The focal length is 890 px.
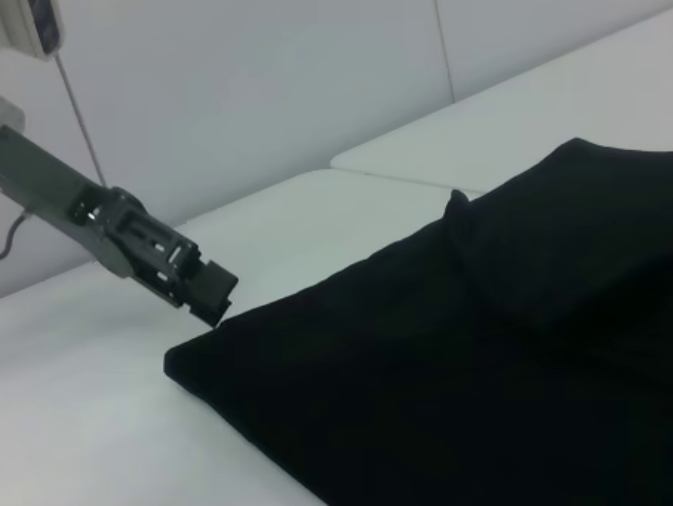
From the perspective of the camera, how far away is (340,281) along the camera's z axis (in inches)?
22.48

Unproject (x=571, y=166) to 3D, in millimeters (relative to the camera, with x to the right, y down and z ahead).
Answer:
(172, -63, 675)

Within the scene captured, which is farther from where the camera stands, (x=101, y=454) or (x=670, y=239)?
(x=670, y=239)

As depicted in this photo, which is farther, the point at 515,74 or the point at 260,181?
the point at 515,74

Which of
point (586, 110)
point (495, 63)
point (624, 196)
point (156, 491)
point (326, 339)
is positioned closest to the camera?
point (156, 491)

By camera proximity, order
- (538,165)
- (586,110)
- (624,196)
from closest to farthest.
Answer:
(624,196) → (538,165) → (586,110)

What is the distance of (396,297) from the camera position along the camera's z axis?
1.754ft

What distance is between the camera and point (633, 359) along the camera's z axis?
1.357 ft

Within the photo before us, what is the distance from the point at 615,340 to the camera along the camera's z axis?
43.3 centimetres

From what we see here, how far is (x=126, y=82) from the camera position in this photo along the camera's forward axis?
2.547 ft

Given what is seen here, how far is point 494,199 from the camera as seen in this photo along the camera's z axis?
0.648 meters

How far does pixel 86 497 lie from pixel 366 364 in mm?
154

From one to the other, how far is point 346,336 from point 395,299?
0.047 m

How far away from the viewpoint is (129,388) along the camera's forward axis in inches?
20.56

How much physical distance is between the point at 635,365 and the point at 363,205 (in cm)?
35.4

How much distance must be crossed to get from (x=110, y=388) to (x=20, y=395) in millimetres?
67

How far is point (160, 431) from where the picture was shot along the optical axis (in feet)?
1.525

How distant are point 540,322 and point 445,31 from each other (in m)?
0.559

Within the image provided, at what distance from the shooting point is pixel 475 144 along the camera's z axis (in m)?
0.808

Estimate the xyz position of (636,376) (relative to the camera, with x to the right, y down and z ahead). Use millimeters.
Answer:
(130, 54, 400)

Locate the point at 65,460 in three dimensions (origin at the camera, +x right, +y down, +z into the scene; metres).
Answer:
(-0.141, 0.108, 0.460)

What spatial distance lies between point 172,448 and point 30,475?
78mm

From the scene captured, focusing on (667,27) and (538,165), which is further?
(667,27)
